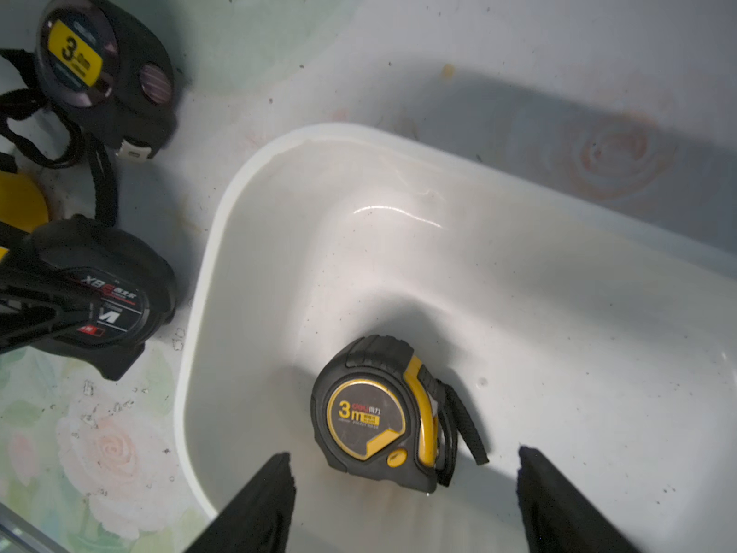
From the viewpoint of this photo, the white storage box at (381, 215) is 16.6 centimeters away.
In the depth comparison of pixel (706, 131) and the yellow label at (84, 62), the closer one is pixel (706, 131).
The black tape measure at (152, 280) has a depth from the camera of 18.2 centimeters.
Judging by eye, pixel (33, 367) is 26.1 centimeters from the camera.
Along the depth axis, pixel (55, 391) lies beyond pixel (399, 438) by 11.8 centimeters.
Pixel (706, 131) and pixel (33, 367) are 44.5 centimeters apart.
